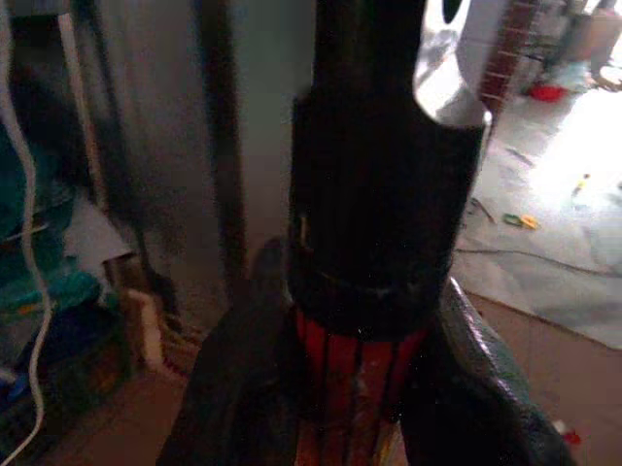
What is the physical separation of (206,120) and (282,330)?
56.7cm

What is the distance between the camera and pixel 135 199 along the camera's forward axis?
0.75m

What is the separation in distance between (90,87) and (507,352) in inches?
29.00

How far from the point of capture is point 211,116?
573 mm

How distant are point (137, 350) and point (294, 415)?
3.175 feet

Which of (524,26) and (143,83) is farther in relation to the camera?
(524,26)

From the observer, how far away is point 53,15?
556 mm

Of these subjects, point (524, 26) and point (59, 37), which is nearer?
point (59, 37)

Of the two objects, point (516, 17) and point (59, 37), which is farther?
point (516, 17)

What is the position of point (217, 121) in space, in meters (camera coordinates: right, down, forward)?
(-0.139, -0.157, 0.574)

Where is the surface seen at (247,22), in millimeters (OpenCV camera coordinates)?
(-86, -270, 515)

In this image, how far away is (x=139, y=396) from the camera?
2.988 feet

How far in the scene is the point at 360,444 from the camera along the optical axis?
7.4 centimetres

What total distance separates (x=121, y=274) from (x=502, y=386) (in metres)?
0.85

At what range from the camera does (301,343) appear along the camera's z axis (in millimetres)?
65

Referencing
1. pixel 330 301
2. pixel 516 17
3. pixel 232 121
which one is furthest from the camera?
pixel 516 17

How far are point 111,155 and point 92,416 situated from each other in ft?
1.87

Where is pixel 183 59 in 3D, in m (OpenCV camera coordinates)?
(-0.176, -0.232, 0.537)

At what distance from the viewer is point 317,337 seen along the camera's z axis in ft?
0.20

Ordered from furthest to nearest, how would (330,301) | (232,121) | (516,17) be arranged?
(516,17) → (232,121) → (330,301)

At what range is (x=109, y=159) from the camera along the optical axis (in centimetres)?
71.3

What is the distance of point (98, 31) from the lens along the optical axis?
1.879ft

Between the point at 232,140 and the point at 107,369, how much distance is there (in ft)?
1.89
